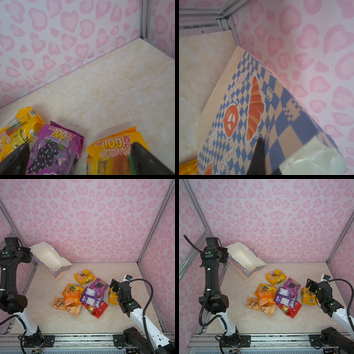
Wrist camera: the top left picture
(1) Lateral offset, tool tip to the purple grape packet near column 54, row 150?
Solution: Something like 5.9 centimeters to the left.
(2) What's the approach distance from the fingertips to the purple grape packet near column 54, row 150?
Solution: Around 10.2 centimeters to go.
